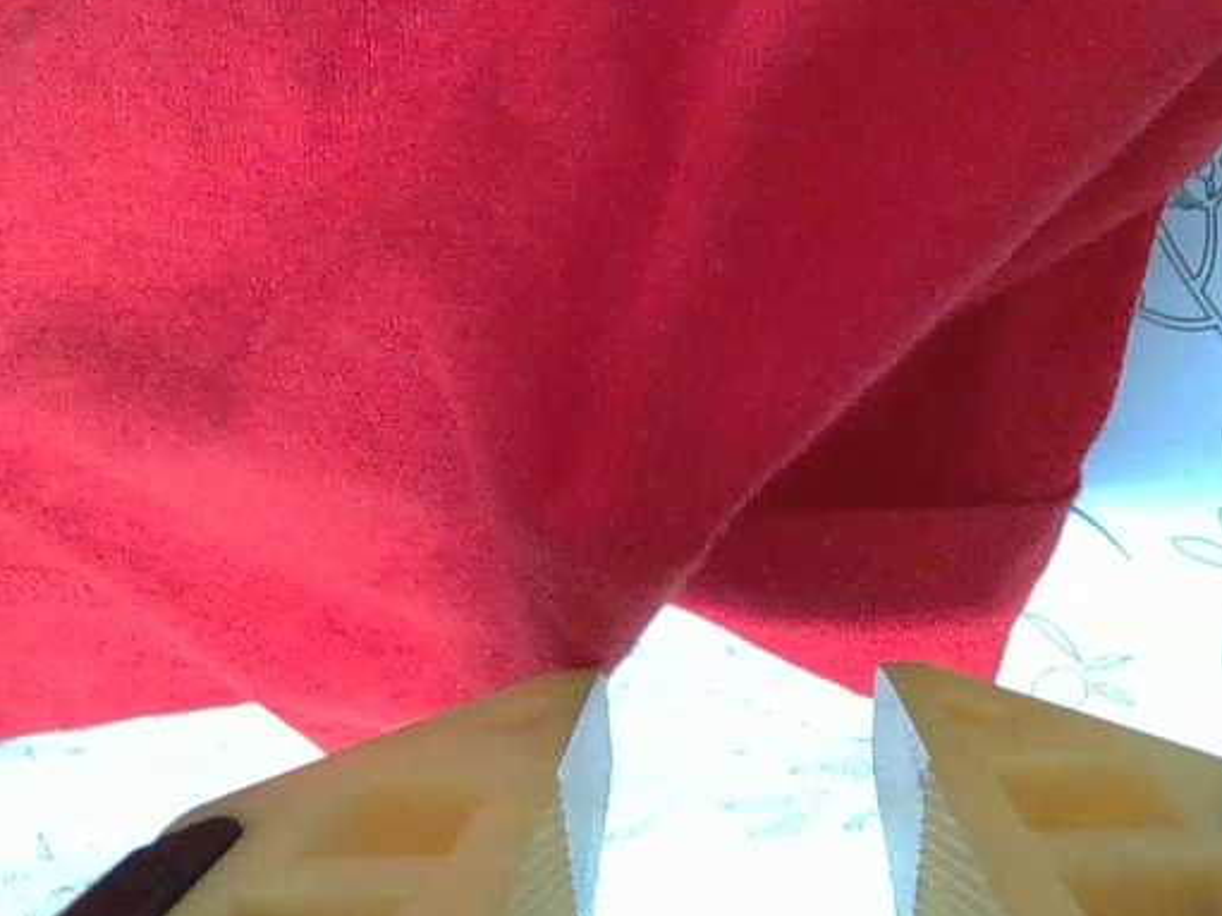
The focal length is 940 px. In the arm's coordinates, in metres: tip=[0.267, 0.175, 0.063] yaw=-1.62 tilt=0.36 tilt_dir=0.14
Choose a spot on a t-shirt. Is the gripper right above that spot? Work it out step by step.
T-shirt: at (536, 211)
Where the gripper would land: (755, 609)
Error right in the image ≈ -0.024 m
Error up in the image ≈ 0.051 m
Image right, in the arm's axes = (cos(yaw), sin(yaw)) = (cos(-1.62), sin(-1.62)) = (-0.049, -0.999)
Image up, in the arm's axes = (-sin(yaw), cos(yaw)) = (0.999, -0.049)
Move = error right * image right + error up * image up = -0.024 * (-0.049, -0.999) + 0.051 * (0.999, -0.049) = (0.052, 0.021) m
New position = tip + move = (0.267, 0.175) + (0.052, 0.021) = (0.319, 0.196) m
Distance to move = sqrt(0.052^2 + 0.021^2) = 0.056 m
Lined up (within 0.02 m)? 0.056 >= 0.02, so no
